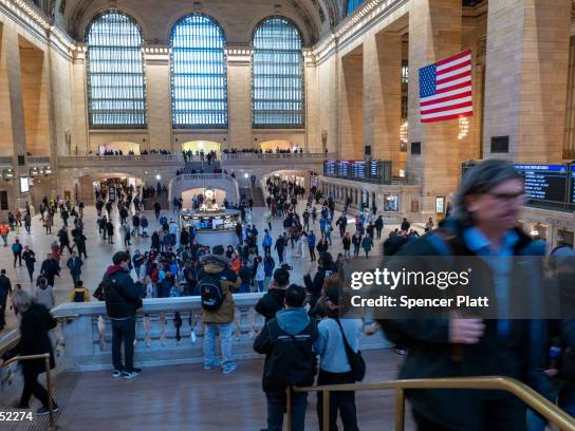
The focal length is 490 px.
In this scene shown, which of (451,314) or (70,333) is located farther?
(70,333)

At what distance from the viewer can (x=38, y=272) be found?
48.1ft

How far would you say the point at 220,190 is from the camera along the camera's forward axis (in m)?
35.8

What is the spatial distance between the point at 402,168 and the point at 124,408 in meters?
36.9

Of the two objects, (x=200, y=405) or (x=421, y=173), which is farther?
(x=421, y=173)

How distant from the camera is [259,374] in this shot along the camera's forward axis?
4739mm

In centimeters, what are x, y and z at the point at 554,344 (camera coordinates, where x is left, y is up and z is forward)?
(-102, -50, 191)

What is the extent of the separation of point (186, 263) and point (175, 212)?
57.9 feet

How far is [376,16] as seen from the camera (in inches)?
1115

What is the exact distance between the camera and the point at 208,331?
480 cm

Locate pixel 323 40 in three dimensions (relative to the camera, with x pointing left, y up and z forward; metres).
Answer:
(-2.95, 14.16, 40.05)

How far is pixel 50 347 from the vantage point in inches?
168

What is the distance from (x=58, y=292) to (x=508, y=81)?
15.2 metres

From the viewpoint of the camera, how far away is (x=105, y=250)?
58.4 feet

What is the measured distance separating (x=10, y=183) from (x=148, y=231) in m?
9.36

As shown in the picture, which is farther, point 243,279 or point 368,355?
point 243,279

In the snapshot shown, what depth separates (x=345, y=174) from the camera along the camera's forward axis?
29900 millimetres

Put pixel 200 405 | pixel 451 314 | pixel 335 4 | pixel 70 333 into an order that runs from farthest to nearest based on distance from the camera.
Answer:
pixel 335 4 → pixel 70 333 → pixel 200 405 → pixel 451 314

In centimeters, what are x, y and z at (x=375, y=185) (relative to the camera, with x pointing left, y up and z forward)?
(-426, 145, 2393)

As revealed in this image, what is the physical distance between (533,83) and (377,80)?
1358cm

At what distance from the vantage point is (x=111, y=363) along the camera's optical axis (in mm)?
5098

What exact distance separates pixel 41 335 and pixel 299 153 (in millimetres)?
34643

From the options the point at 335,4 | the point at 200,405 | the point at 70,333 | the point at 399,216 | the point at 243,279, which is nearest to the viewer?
the point at 200,405
